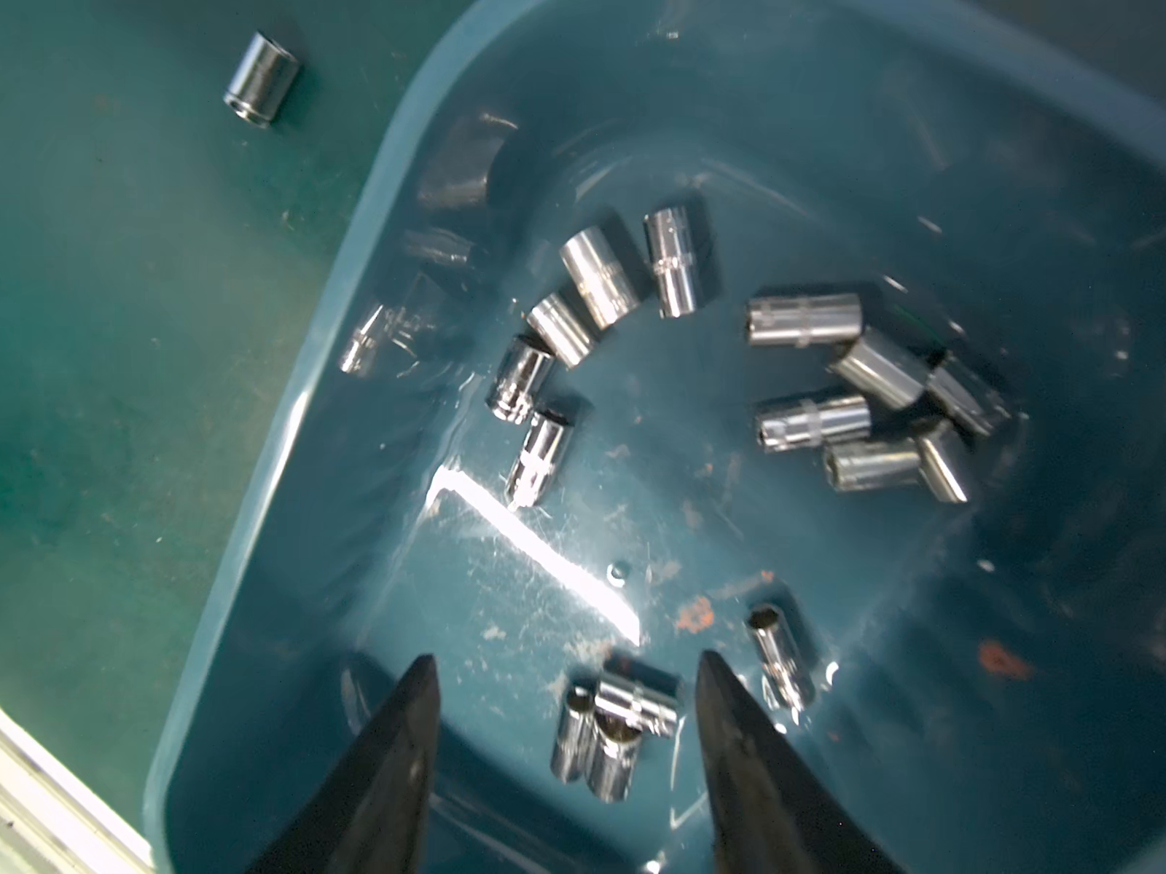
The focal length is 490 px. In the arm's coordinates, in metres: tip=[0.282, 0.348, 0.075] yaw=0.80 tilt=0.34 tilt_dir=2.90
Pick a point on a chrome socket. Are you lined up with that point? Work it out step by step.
Chrome socket: pixel (816, 423)
Going straight down, the gripper lands at: (590, 563)
Offset right in the image ≈ 0.060 m
Offset up in the image ≈ 0.044 m
Image right, in the arm's axes = (cos(yaw), sin(yaw)) = (cos(0.80), sin(0.80)) = (0.697, 0.717)
Image up, in the arm's axes = (-sin(yaw), cos(yaw)) = (-0.717, 0.697)
Move = offset right * image right + offset up * image up = 0.060 * (0.697, 0.717) + 0.044 * (-0.717, 0.697) = (0.010, 0.074) m
Target = tip + move = (0.282, 0.348) + (0.010, 0.074) = (0.292, 0.422) m
Length of the move = sqrt(0.010^2 + 0.074^2) = 0.075 m
Lined up (within 0.02 m)? 0.075 >= 0.02, so no
